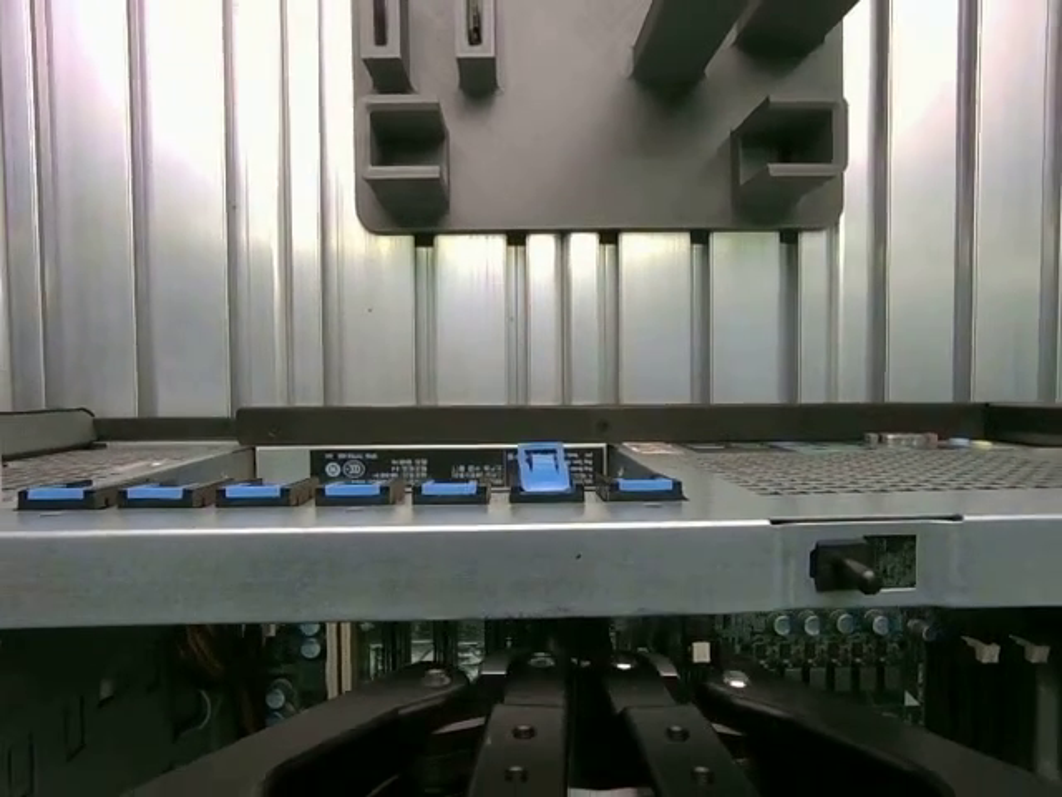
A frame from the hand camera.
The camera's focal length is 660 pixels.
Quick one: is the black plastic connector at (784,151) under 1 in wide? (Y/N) N.
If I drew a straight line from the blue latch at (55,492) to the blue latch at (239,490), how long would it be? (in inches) 1.5
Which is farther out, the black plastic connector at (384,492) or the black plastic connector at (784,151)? black plastic connector at (784,151)
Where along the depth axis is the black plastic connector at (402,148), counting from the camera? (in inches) 10.4
